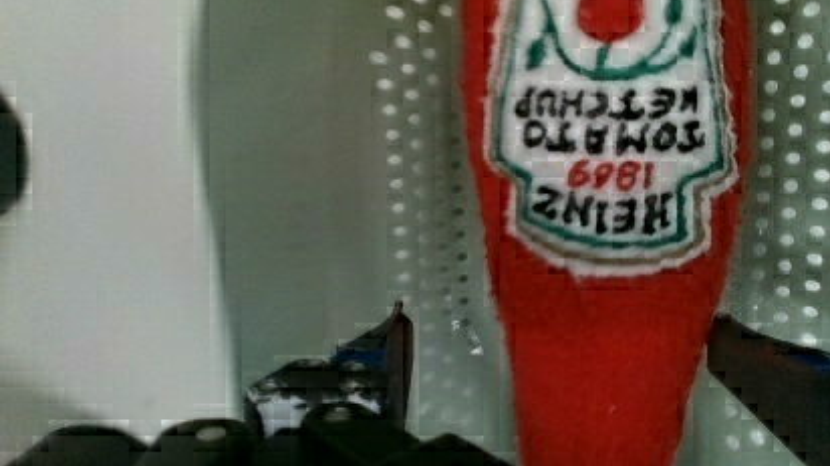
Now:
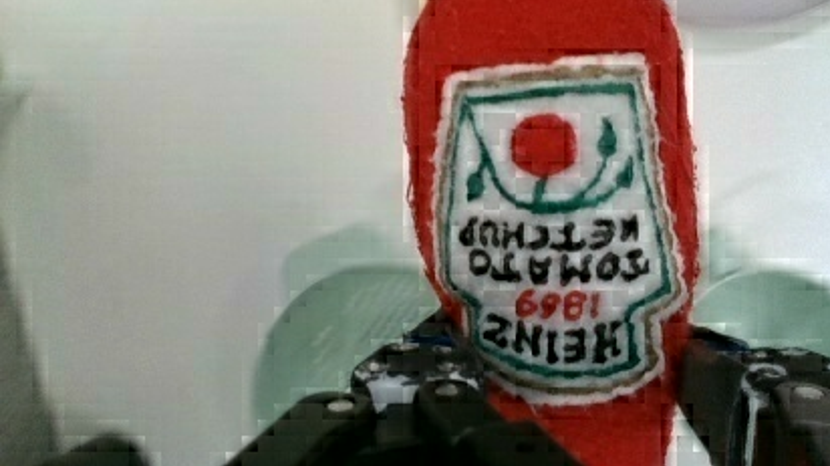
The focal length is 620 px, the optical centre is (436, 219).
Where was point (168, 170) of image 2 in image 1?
out of view
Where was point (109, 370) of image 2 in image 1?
out of view
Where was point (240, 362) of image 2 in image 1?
out of view
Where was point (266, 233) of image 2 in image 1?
out of view
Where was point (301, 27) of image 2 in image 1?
out of view
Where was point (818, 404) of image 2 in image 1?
on the gripper
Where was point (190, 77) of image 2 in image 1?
out of view
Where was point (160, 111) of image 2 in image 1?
out of view
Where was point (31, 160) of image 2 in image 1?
out of view
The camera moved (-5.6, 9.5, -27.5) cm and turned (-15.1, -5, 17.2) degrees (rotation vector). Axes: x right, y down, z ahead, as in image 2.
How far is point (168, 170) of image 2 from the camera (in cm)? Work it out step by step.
Same point in image 1: out of view, so can't triangulate
Estimated depth ≈ 40.6 cm
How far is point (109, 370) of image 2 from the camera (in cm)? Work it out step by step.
Same point in image 1: out of view, so can't triangulate
Estimated depth ≈ 40.8 cm
